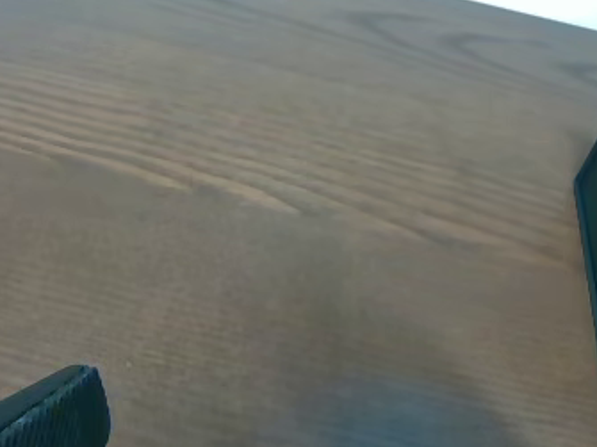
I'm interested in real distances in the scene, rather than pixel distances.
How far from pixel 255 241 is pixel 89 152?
0.372 ft

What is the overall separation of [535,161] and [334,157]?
0.478ft

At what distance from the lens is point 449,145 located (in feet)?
1.279

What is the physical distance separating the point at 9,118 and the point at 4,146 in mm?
26

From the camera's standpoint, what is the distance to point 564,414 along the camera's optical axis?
0.849 feet

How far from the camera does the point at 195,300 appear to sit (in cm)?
28.3

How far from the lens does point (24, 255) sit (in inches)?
11.46

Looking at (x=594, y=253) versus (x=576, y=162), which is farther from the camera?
(x=576, y=162)

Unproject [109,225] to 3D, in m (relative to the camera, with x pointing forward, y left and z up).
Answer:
(0.310, 0.095, 0.000)

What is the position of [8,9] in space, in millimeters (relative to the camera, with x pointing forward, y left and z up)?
(441, 211, 157)

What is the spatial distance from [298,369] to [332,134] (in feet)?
0.569

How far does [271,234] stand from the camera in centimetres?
31.6

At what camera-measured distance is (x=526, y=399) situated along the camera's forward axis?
0.860 ft

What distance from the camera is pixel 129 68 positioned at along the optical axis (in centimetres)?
40.8

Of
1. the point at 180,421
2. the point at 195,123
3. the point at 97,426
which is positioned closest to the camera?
the point at 97,426

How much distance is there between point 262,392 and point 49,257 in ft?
0.405

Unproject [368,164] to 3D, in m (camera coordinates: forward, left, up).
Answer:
(0.366, -0.045, 0.038)

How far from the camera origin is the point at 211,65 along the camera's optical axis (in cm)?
42.2

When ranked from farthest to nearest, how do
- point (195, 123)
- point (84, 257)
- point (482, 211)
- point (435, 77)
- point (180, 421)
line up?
point (435, 77) > point (195, 123) > point (482, 211) > point (84, 257) > point (180, 421)

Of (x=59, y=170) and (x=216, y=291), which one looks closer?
(x=216, y=291)

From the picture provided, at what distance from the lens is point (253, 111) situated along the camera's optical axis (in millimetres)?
391

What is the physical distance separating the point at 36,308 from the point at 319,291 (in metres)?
0.128

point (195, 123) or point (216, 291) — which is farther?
point (195, 123)
